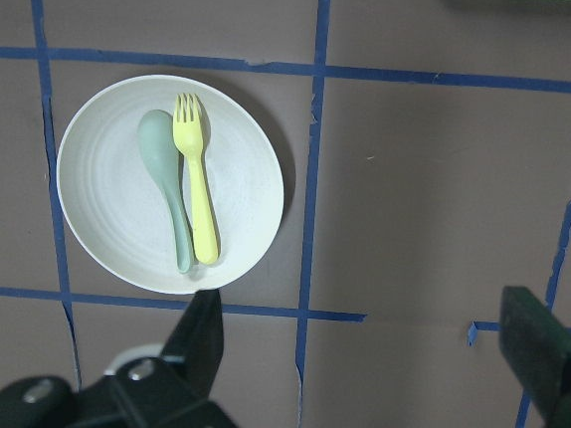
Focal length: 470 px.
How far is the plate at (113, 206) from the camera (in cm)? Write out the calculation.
Real size ≈ 19.8 cm
Edges: (87, 102), (252, 267)
Size in the image = √((252 - 87)² + (267 - 102)²) = 233 px
Distance = focal length × real size / size in the image = 470 × 19.8 / 233 = 39.9 cm
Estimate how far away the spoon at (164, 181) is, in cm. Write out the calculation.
Real size ≈ 14.7 cm
Edges: (151, 111), (181, 271)
Size in the image = √((181 - 151)² + (271 - 111)²) = 163 px
Distance = focal length × real size / size in the image = 470 × 14.7 / 163 = 42.4 cm
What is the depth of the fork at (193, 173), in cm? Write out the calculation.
Real size ≈ 15.3 cm
Edges: (183, 93), (205, 263)
Size in the image = √((205 - 183)² + (263 - 93)²) = 171 px
Distance = focal length × real size / size in the image = 470 × 15.3 / 171 = 42.1 cm
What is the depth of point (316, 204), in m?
0.432
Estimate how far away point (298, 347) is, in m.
0.474
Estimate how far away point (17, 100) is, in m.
0.412
